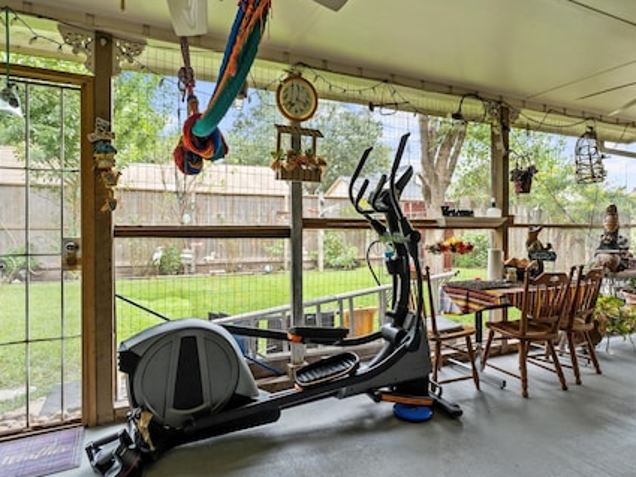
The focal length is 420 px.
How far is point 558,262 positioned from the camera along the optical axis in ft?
16.9

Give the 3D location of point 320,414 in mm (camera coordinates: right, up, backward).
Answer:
(21, -1232, -3018)

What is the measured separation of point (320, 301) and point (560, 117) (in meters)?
3.70

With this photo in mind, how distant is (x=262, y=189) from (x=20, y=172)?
1.64 metres

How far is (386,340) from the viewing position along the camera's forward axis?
303cm

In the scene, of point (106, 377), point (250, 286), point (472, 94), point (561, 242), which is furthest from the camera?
point (561, 242)

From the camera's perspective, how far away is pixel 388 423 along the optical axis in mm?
2891

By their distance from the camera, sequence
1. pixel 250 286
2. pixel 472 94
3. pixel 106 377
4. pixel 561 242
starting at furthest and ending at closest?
pixel 561 242 > pixel 472 94 > pixel 250 286 > pixel 106 377

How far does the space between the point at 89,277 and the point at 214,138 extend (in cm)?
138

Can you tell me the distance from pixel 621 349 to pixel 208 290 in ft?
14.4

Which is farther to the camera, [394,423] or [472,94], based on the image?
[472,94]

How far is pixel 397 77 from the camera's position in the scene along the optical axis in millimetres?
3803

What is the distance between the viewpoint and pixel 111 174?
2704 millimetres

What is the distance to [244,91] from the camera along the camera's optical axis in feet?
8.63

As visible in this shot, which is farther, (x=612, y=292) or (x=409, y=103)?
(x=612, y=292)

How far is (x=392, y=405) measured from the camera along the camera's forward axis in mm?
3148

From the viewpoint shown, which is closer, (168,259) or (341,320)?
(168,259)

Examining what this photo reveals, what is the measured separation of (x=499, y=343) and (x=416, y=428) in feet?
6.86

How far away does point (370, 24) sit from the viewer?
2824 millimetres

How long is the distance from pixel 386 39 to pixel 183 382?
2.72 metres

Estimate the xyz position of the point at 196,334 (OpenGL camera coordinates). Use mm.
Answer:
(-710, -555, -2495)

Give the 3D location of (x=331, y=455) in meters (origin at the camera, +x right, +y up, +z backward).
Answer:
(0.08, -1.25, -2.50)

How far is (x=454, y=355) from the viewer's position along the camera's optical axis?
4.18 m
